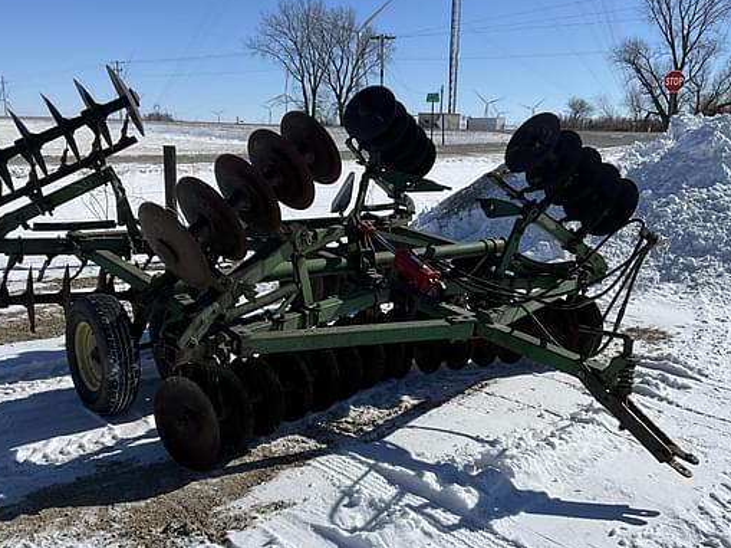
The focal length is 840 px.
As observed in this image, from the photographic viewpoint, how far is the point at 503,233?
11.1m

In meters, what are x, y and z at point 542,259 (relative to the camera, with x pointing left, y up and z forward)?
(-2.14, 0.17, 10.18)

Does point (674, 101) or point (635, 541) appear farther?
point (674, 101)

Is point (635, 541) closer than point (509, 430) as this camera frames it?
Yes

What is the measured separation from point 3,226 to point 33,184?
0.51 meters

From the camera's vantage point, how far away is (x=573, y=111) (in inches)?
2856

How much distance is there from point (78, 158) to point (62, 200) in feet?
1.42

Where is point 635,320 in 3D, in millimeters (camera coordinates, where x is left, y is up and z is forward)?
(-2617, -446, 8111)

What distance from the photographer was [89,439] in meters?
4.92

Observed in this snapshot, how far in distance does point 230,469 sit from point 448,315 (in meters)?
1.53

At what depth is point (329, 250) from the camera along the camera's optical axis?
18.7ft

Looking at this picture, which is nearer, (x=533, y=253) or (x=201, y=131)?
(x=533, y=253)

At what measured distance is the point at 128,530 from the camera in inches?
152

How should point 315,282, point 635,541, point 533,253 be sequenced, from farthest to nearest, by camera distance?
point 533,253 → point 315,282 → point 635,541

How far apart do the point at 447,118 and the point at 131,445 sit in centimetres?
4550

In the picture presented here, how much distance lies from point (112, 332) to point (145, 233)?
112cm

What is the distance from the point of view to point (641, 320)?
809cm

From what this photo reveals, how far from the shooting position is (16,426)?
16.9ft

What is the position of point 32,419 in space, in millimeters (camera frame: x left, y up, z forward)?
(2093, -912, 5267)

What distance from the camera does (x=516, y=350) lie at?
15.7 ft

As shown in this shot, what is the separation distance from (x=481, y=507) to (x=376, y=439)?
1027 millimetres

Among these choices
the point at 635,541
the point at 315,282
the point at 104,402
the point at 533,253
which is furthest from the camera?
the point at 533,253

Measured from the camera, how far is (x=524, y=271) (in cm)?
664
